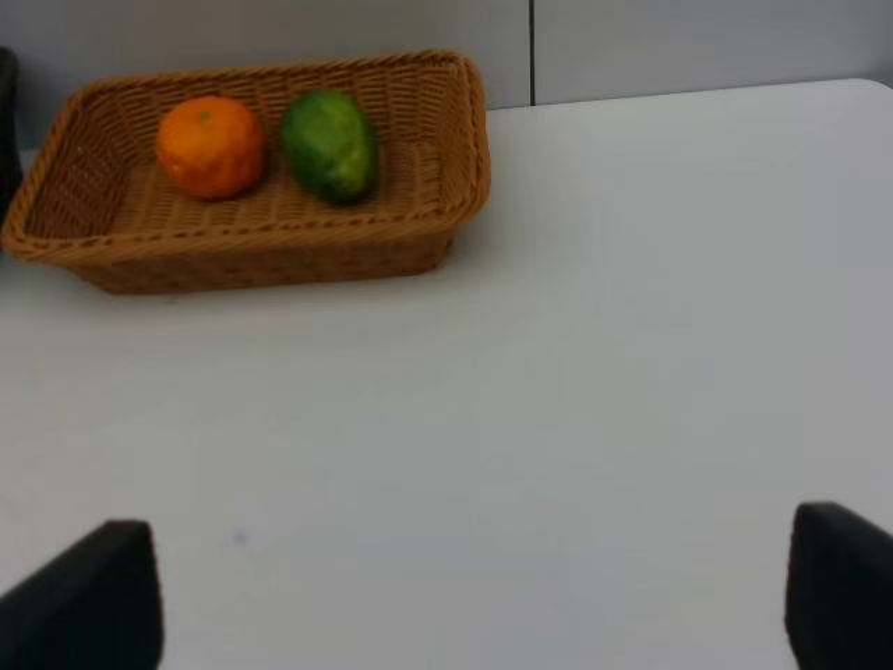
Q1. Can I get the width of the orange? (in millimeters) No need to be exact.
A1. Probably around 72 mm.

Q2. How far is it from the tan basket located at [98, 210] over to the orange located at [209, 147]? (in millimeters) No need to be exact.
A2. ~93 mm

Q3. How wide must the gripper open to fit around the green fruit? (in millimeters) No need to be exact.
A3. My estimate is 62 mm.

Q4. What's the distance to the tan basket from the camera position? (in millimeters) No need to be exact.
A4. Around 588 mm.

